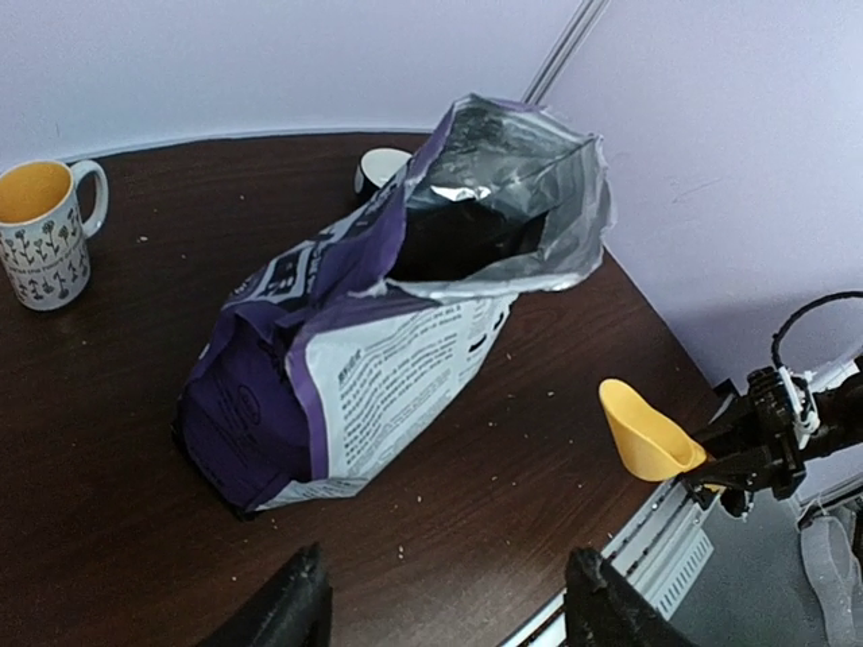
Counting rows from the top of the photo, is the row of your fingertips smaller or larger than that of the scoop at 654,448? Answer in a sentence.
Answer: The row number is larger for the fingertips.
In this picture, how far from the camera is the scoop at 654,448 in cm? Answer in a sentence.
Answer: Seen from the camera, the scoop at 654,448 lies at a depth of 28 cm.
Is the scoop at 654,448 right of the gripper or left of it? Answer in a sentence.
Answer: In this image, the scoop at 654,448 sits on the gripper's right.
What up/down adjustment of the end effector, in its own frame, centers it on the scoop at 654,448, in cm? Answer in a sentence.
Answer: The up/down move of the end effector in its own frame that lines it up with the scoop at 654,448 is 10 cm down.
